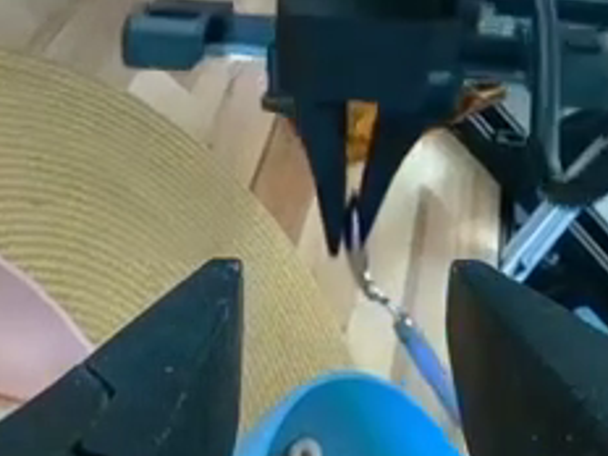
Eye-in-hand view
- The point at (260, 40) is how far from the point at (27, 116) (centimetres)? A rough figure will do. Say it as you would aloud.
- twelve centimetres
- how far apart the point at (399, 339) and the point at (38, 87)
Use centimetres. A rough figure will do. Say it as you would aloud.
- twenty-seven centimetres
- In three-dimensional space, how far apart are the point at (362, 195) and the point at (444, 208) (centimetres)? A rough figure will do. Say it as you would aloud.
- thirty-two centimetres
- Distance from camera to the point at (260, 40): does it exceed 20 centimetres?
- yep
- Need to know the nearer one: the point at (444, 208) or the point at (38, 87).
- the point at (38, 87)
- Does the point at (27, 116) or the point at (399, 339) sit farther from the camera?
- the point at (399, 339)
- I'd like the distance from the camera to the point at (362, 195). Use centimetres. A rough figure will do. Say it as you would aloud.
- thirty-four centimetres
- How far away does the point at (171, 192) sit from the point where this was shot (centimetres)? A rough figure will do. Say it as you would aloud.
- forty-three centimetres
